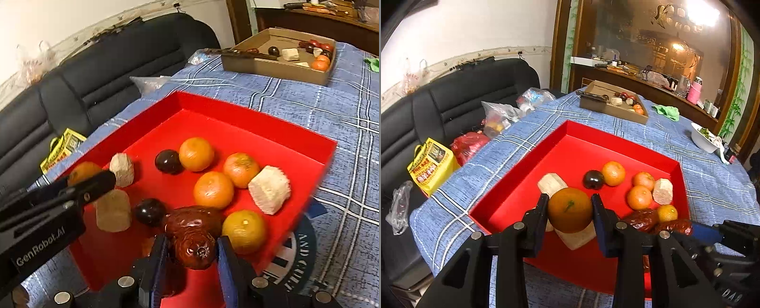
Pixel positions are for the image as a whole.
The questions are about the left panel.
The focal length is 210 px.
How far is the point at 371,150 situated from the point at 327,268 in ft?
0.506

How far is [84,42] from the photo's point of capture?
1.051 meters

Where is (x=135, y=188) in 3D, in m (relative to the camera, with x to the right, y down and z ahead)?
(-0.059, 0.037, 0.227)

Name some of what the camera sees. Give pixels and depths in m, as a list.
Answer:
- small tangerine [243, 231]: 0.134 m
- brown dried date [193, 246]: 0.103 m

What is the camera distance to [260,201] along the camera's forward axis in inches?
6.50

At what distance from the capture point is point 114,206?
0.177 m

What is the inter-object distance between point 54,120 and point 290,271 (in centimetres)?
113.8

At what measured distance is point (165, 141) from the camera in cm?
27.9

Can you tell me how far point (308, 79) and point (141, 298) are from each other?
36.9 cm

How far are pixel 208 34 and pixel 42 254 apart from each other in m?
1.372

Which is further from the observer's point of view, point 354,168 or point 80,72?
point 80,72

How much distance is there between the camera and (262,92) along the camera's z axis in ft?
1.055

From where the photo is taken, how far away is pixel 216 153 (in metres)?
0.239

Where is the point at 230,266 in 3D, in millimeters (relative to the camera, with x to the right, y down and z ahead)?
(18, 48, 82)

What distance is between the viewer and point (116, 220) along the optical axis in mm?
175

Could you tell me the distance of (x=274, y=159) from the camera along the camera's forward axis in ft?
0.694

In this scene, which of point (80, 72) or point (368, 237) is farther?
point (80, 72)

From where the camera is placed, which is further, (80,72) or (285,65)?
(80,72)
